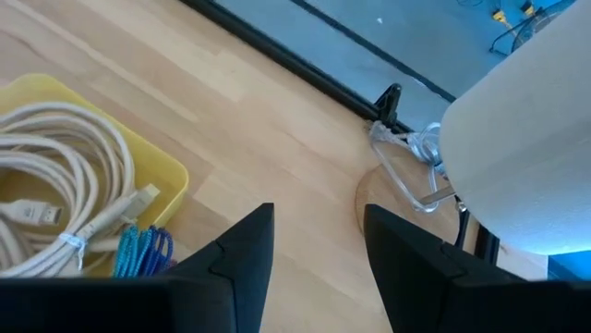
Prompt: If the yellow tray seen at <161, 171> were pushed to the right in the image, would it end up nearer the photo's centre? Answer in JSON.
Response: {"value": "yes"}

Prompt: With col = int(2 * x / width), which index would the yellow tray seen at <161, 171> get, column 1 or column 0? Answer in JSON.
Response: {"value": "column 0"}

